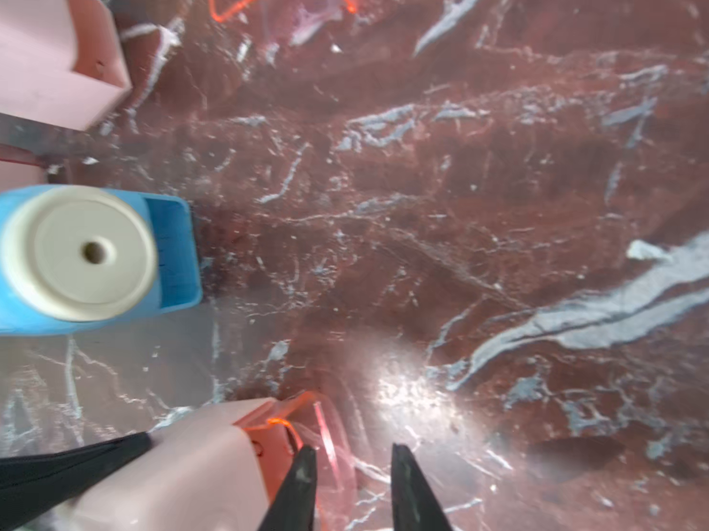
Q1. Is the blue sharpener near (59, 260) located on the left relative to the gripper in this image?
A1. Yes.

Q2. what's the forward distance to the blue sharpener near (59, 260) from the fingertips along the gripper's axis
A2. 42 mm.

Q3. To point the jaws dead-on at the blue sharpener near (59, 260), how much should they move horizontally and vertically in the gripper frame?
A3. Left 105 mm and up 42 mm.

